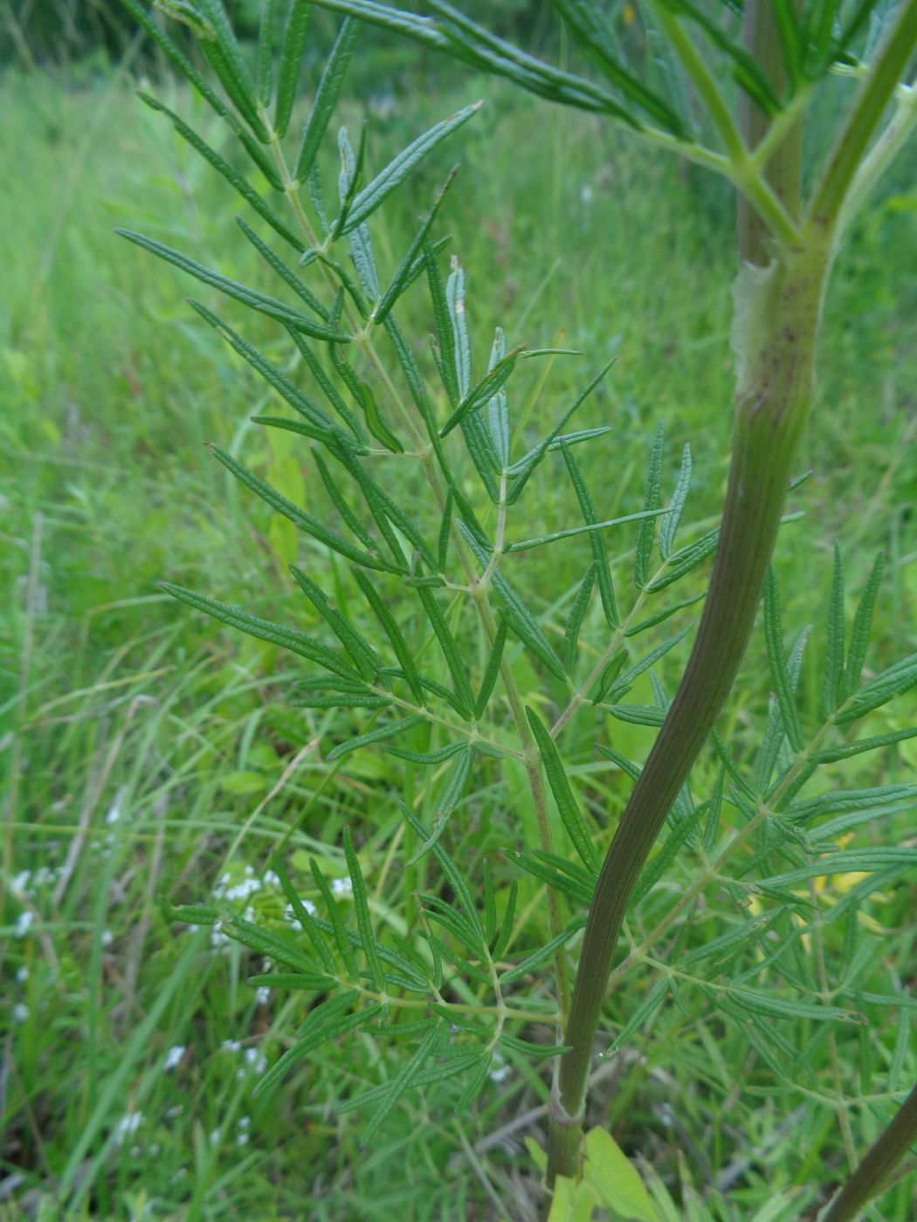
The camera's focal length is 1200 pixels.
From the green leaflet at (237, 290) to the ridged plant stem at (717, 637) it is 8.2 centimetres.
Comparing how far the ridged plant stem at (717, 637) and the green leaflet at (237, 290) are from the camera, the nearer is the ridged plant stem.
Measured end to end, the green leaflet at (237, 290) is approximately 3.6 centimetres.
